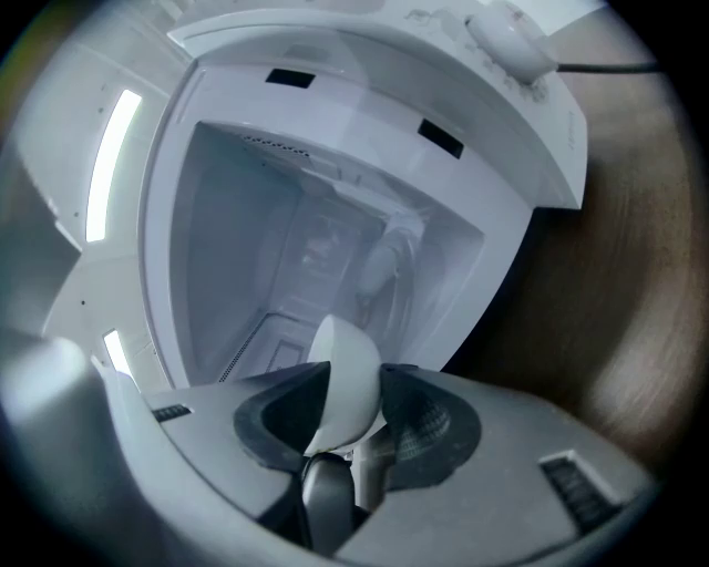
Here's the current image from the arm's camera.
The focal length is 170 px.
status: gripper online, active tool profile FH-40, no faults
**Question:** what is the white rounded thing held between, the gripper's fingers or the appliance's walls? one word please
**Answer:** fingers

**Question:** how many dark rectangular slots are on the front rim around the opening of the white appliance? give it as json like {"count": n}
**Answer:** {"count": 2}

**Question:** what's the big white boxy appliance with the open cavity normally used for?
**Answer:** heating up food

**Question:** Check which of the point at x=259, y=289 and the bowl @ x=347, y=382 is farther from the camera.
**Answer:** the point at x=259, y=289

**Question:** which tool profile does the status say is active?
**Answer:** the active tool profile is FH-40.

